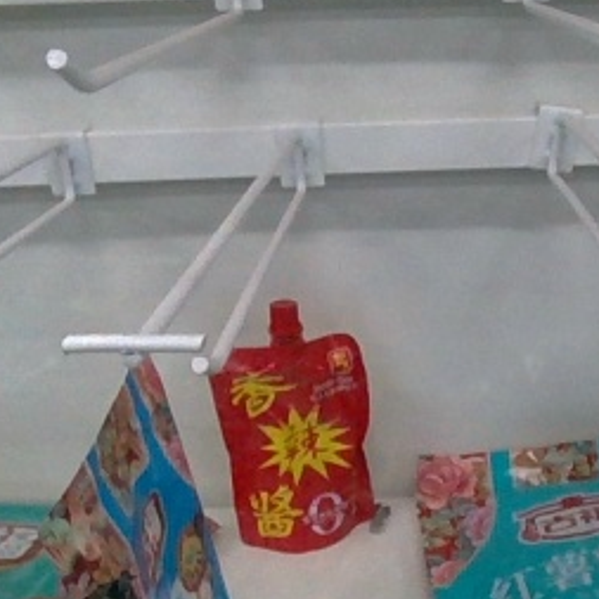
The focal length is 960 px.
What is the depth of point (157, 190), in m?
0.57
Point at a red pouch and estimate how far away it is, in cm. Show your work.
Position in the image: (292, 396)
Opposite edges: (224, 439), (368, 411)
Apparent size = sqrt((368 - 224)**2 + (439 - 411)**2) = 147 px
Real size ~ 9.3 cm
Depth = focal length * real size / apparent size = 960 * 9.3 / 147 = 60.7 cm
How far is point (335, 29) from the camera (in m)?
0.53
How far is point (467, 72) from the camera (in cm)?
54.8
